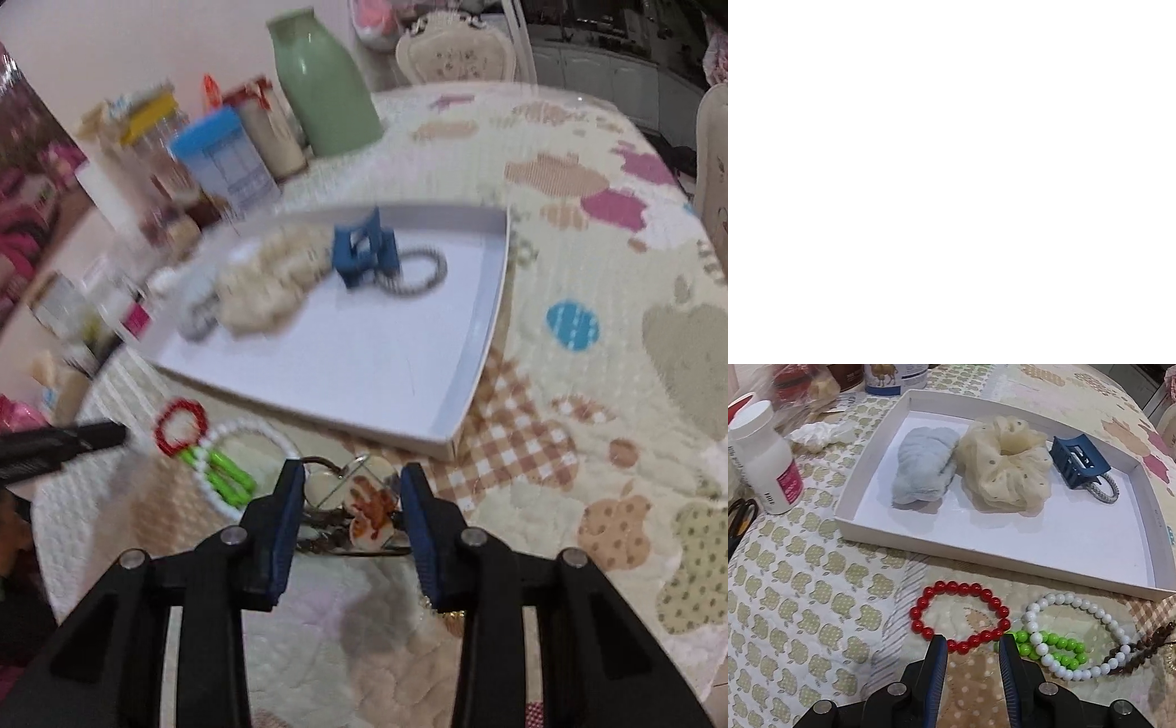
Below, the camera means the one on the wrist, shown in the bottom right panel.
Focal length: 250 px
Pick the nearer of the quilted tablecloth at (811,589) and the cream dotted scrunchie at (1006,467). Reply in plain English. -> I'd say the quilted tablecloth.
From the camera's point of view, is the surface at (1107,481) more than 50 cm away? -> No.
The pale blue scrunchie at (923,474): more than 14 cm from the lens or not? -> Yes.
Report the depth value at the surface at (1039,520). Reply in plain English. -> Approximately 22.7 cm.
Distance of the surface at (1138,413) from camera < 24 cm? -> No.
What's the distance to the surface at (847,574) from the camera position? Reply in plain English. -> Roughly 18.5 cm from the viewpoint.
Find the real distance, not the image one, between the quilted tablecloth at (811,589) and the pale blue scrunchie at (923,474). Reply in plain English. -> Just about 12.7 cm.
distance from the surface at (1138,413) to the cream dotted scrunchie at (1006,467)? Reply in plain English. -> Approximately 61.2 cm.
